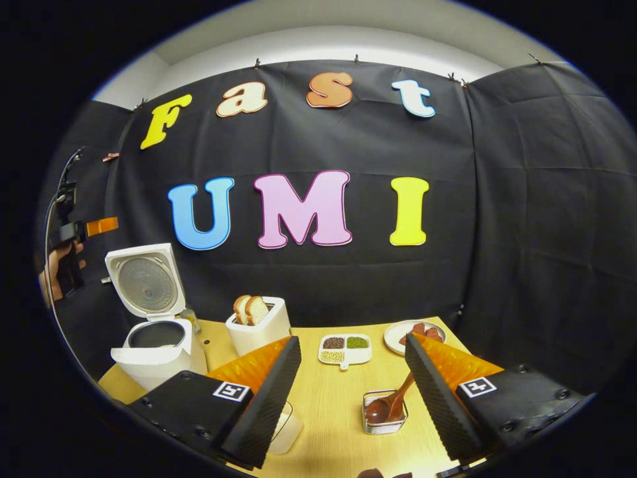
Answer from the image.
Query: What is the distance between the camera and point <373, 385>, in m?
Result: Somewhere near 0.387 m.
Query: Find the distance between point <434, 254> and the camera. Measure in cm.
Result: Depth: 78.7 cm.
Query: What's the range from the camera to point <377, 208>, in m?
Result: Somewhere near 0.767 m.
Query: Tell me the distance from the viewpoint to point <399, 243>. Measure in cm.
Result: Roughly 78.0 cm from the viewpoint.
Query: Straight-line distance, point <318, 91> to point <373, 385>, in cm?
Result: Around 118.5 cm.
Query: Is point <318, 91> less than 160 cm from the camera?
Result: Yep
